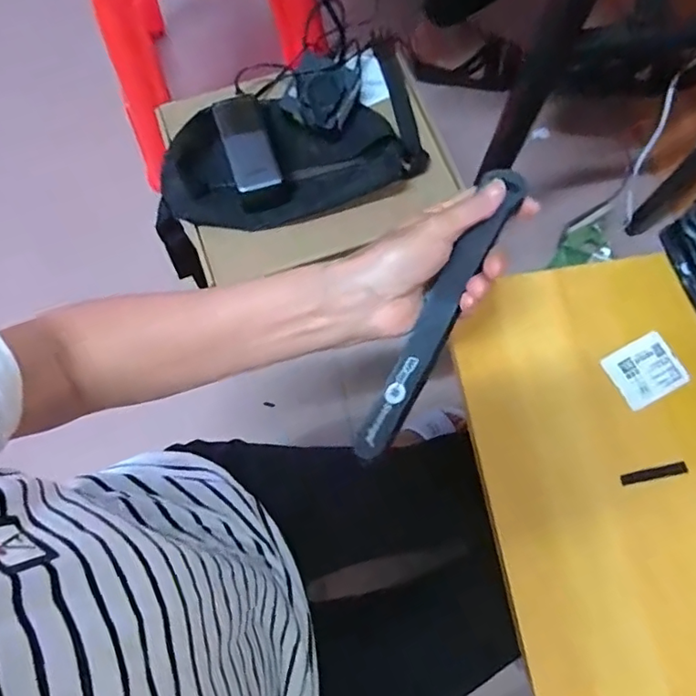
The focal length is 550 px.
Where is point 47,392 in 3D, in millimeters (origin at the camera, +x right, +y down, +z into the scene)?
(-170, 25, 314)

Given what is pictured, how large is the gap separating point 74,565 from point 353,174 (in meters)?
0.56

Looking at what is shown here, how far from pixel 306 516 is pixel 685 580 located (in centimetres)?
34.0

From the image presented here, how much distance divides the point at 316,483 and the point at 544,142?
0.86 metres

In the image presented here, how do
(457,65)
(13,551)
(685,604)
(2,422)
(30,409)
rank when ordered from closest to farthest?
1. (13,551)
2. (2,422)
3. (30,409)
4. (685,604)
5. (457,65)

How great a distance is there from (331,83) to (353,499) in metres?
0.48

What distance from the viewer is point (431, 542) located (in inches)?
22.27

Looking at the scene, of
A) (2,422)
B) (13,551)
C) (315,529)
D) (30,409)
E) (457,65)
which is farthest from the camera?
(457,65)

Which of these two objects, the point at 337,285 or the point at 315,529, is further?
the point at 315,529

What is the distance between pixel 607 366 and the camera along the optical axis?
1.517ft

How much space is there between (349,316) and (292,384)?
2.172 feet

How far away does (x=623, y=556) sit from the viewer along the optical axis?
45.4 cm

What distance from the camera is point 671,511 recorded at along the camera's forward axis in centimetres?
48.1

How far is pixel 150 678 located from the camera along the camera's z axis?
0.24m

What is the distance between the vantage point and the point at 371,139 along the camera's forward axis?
2.251 ft

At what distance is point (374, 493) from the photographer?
0.58m

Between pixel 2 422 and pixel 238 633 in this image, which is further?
pixel 238 633

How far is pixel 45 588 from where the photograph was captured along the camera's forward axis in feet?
0.69

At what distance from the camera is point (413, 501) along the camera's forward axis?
575mm

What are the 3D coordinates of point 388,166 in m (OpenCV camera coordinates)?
(0.049, -0.223, 0.676)

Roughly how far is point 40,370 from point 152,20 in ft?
3.39

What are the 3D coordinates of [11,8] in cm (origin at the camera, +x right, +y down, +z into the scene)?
(-52.7, -53.2, 86.0)
